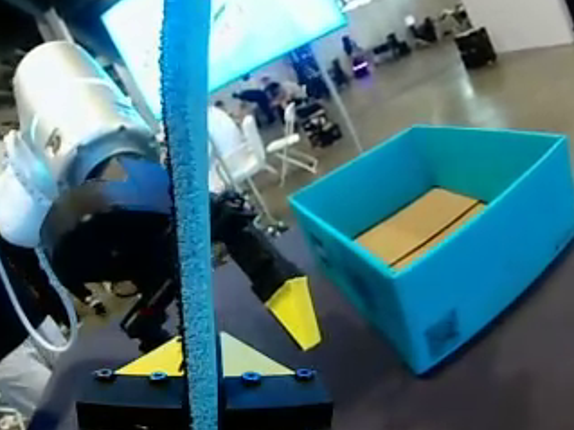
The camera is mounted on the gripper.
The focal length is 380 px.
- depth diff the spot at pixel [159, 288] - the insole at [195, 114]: 19.2 centimeters
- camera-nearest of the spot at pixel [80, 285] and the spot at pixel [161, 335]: The spot at pixel [80, 285]
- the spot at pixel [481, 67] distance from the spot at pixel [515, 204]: 572.7 centimeters
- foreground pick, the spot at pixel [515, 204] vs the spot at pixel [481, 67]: The spot at pixel [515, 204]
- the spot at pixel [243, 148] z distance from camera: 276.1 centimeters
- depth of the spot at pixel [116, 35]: 157.2 centimeters
